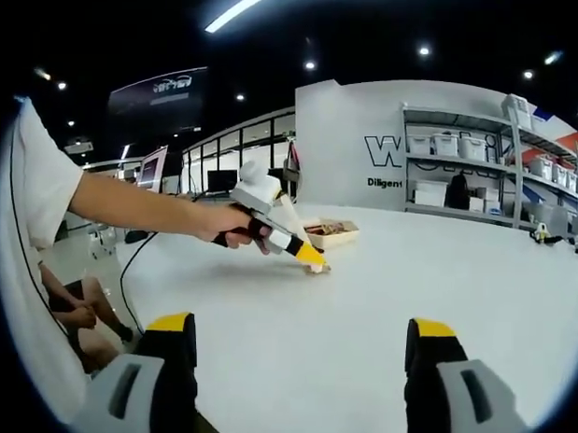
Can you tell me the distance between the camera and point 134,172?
13.816ft

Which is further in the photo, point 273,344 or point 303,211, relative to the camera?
point 303,211

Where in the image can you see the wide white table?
[437,274]

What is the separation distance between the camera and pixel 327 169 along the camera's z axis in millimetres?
2814

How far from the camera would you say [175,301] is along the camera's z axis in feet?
0.751

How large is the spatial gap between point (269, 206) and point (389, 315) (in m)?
0.232

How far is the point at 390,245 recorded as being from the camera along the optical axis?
0.441 m

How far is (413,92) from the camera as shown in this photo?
193.4cm

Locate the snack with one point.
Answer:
(317, 269)

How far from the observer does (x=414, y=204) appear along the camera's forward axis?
1804 mm

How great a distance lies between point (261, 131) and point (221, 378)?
430.6 centimetres

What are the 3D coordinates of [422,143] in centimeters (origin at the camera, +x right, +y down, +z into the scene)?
(141.5, -82.1, 165.4)

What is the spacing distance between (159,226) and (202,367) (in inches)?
8.51

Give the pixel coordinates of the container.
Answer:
(331, 232)

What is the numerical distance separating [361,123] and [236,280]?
2.797m

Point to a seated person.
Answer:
[76,317]

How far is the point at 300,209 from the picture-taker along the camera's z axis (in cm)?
107.2

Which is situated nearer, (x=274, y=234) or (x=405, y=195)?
(x=274, y=234)

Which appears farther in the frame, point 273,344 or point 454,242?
point 454,242

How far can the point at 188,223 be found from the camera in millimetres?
275

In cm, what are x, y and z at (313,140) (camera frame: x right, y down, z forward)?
(35.9, -116.6, 282.9)
